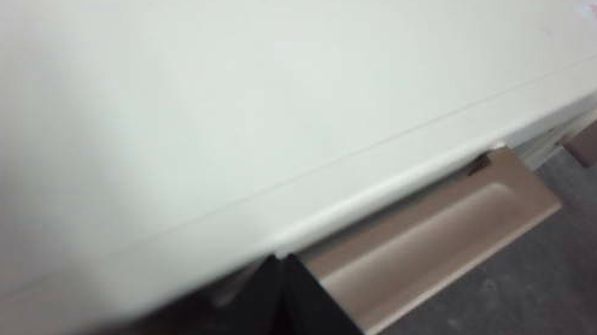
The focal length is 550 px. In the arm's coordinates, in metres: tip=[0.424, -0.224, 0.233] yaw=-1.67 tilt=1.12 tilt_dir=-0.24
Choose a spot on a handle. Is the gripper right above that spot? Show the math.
Handle: pixel (431, 245)
Where the gripper would land: (287, 269)
Gap right in the image ≈ 0.043 m
Gap up in the image ≈ 0.019 m
Image right, in the arm's axes = (cos(yaw), sin(yaw)) = (cos(-1.67), sin(-1.67)) = (-0.099, -0.995)
Image up, in the arm's axes = (-sin(yaw), cos(yaw)) = (0.995, -0.099)
Move = gap right × image right + gap up × image up = 0.043 × (-0.099, -0.995) + 0.019 × (0.995, -0.099) = (0.015, -0.045) m
New position = tip + move = (0.424, -0.224) + (0.015, -0.045) = (0.439, -0.269) m
Length of the move = √(0.015² + (-0.045)²) = 0.047 m
Lined up (within 0.02 m)? 0.047 ≥ 0.02, so no
